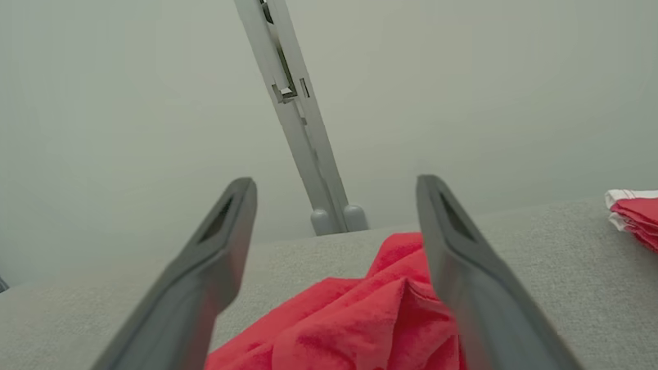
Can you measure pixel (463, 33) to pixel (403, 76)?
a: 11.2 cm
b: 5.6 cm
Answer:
a
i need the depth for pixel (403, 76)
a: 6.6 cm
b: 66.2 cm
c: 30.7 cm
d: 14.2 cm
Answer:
b
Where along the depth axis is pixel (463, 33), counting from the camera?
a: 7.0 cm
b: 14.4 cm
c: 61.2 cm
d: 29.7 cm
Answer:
c
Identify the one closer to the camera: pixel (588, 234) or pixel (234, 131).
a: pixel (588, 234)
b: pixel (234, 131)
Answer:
a
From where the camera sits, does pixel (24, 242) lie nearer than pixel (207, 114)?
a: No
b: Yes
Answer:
a
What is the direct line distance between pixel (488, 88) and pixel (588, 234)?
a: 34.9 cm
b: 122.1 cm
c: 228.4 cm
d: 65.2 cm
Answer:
a
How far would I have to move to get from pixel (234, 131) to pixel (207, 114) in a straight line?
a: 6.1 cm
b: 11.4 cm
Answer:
a
